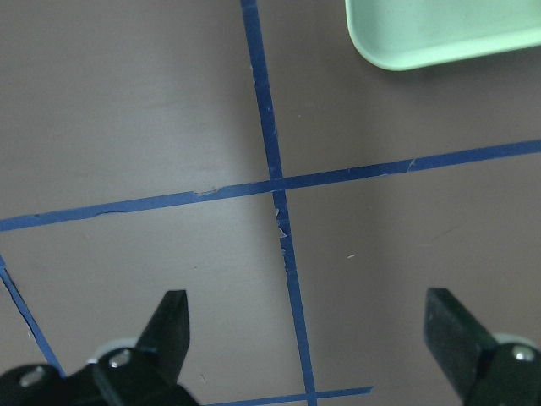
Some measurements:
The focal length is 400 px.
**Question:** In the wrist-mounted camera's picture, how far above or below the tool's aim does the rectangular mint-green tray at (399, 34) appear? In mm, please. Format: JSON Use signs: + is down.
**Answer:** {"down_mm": -123}

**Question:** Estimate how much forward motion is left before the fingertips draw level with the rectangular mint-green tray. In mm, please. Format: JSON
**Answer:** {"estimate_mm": 120}

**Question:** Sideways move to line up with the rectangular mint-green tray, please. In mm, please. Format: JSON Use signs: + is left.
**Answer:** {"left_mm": -63}

